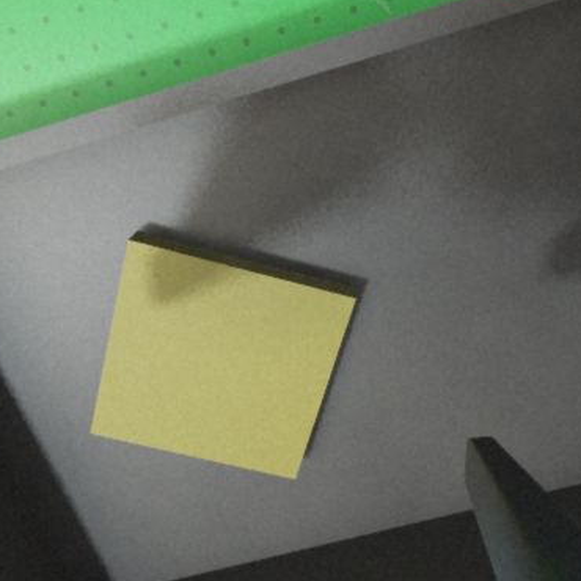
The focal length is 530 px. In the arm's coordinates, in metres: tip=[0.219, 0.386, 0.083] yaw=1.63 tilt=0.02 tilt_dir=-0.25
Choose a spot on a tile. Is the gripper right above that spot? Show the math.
Tile: at (219, 355)
Where the gripper would land: (251, 335)
Offset right in the image ~ -0.010 m
Offset up in the image ~ -0.006 m
Image right, in the arm's axes = (cos(yaw), sin(yaw)) = (cos(1.63), sin(1.63)) = (-0.059, 0.998)
Image up, in the arm's axes = (-sin(yaw), cos(yaw)) = (-0.998, -0.059)
Move = offset right * image right + offset up * image up = -0.010 * (-0.059, 0.998) + (-0.006) * (-0.998, -0.059) = (0.007, -0.010) m
Goal = tip + move = (0.219, 0.386) + (0.007, -0.010) = (0.226, 0.376) m
Distance to move = sqrt(0.007**2 + (-0.010)**2) = 0.012 m
Lined up (within 0.02 m)? 0.012 < 0.02, so yes
